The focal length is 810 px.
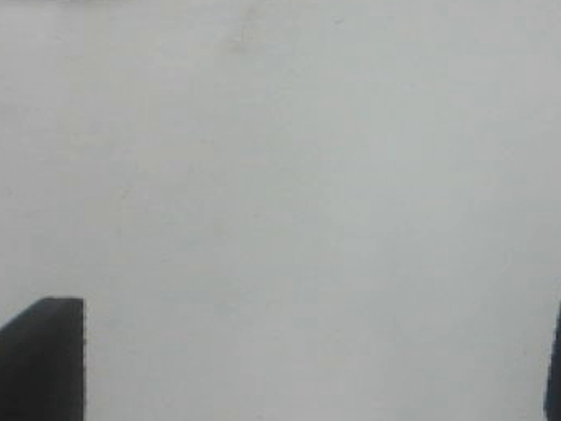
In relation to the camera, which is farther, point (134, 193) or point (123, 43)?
point (123, 43)

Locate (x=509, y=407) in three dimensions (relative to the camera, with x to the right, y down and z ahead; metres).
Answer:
(0.099, 0.084, 0.358)

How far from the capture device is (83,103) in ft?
1.539

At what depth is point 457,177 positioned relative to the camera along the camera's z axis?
43.0cm

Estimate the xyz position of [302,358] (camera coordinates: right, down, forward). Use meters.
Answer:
(0.010, 0.066, 0.374)

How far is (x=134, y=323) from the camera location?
388 millimetres

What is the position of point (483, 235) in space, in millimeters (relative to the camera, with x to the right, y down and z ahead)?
(102, 13, 408)

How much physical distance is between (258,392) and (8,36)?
27.9cm

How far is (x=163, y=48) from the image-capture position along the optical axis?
0.494 metres

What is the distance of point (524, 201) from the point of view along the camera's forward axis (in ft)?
1.380

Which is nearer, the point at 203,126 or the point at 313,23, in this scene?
the point at 203,126

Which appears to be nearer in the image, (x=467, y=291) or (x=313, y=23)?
(x=467, y=291)

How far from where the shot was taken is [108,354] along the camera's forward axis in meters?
0.380

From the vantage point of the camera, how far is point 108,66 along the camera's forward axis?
486 millimetres

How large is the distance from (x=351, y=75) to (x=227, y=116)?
7.8cm

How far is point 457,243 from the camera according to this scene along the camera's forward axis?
40.6 centimetres

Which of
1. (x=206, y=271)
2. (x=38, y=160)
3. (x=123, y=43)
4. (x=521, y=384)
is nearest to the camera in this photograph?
(x=521, y=384)

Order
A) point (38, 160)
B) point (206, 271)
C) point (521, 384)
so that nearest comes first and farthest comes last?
point (521, 384), point (206, 271), point (38, 160)

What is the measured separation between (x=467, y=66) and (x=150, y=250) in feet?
0.713

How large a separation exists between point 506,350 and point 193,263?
0.503ft

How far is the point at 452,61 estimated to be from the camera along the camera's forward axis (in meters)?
0.482

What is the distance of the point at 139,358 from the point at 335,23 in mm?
243

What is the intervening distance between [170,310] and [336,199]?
10.2 centimetres
